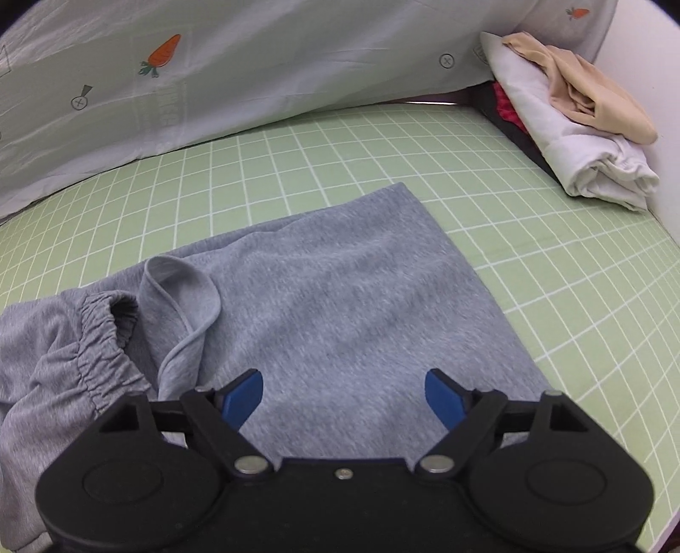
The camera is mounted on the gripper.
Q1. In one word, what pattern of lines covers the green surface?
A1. Grid

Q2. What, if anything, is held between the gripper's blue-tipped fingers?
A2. Nothing is held between the gripper's fingers.

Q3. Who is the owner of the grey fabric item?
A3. Cannot tell from the photo.

Q4. Give me the direct distance from the spot near (102, 336) to pixel (434, 159). Report lengths in cm. Answer in JSON.
A4. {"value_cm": 39.8}

Q5. Range to pixel (249, 237)? Report lengths in cm. Answer in JSON.
A5. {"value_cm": 25.6}

Q6. If you measured from the camera, would the spot near (102, 336) or pixel (434, 159) be closer? Answer in JSON.
A6. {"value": "spot near (102, 336)"}

Q7. distance between pixel (204, 239) and pixel (194, 76)? Report lengths in cm. Answer in JSON.
A7. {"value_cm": 26.2}

